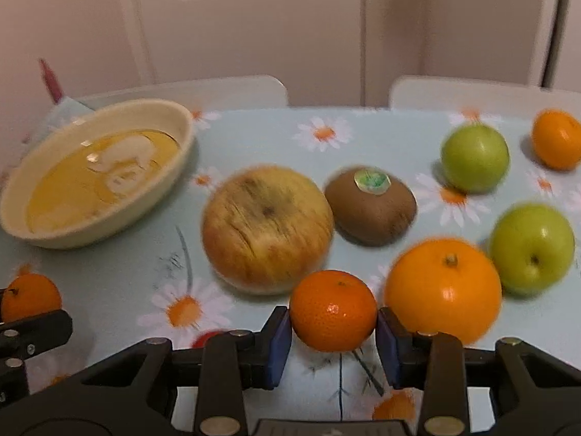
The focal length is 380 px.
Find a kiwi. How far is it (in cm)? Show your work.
Pixel: (372, 204)
Edge pixels: (358, 166), (387, 243)
Span in the image = sqrt((387 - 358)^2 + (243 - 166)^2) = 82 px
Real span ≈ 5.3 cm
Distance = focal length * real span / span in the image = 380 * 5.3 / 82 = 24.6 cm
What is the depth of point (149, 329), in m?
0.204
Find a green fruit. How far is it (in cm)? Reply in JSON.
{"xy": [474, 151], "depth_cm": 25.5}
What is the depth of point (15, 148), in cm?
68.5
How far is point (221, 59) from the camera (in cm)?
119.4
